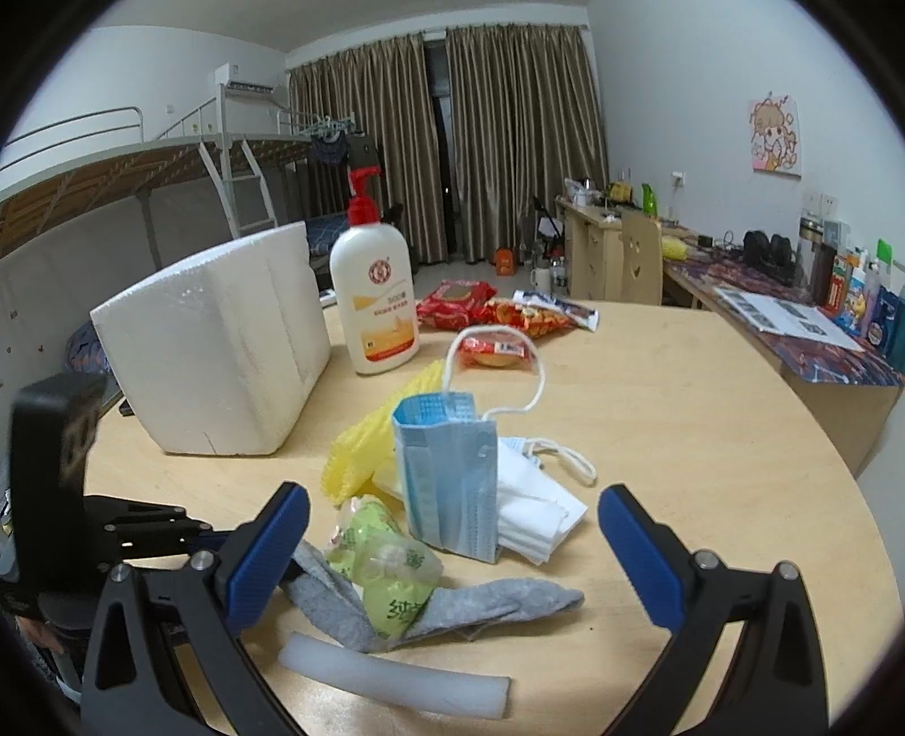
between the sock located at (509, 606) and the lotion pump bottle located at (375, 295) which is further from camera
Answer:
lotion pump bottle
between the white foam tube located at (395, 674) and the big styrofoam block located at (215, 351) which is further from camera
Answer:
big styrofoam block
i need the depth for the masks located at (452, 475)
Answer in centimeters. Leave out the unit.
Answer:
14.4
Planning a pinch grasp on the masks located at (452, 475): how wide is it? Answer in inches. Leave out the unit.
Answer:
1.7
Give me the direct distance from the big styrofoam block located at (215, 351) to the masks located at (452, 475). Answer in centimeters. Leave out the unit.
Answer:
18.2
